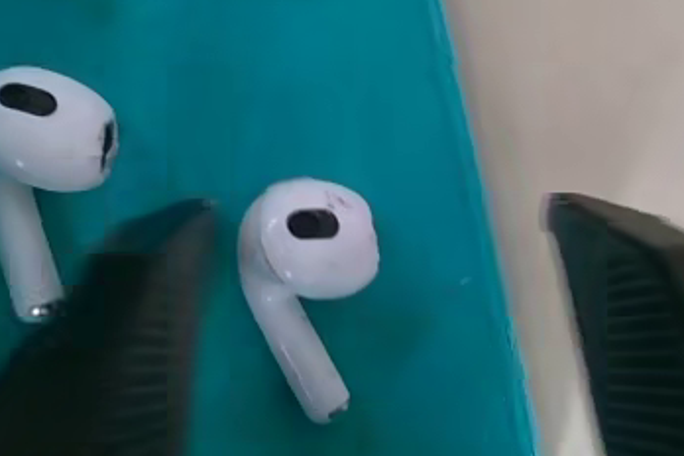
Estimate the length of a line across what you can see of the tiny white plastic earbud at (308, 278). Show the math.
True size ≈ 3.4 cm
Edges: (308, 179), (308, 417)
Size in the image = 417 - 179 = 238 px
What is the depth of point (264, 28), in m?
0.114
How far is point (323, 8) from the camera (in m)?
0.115
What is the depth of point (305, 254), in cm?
9.9
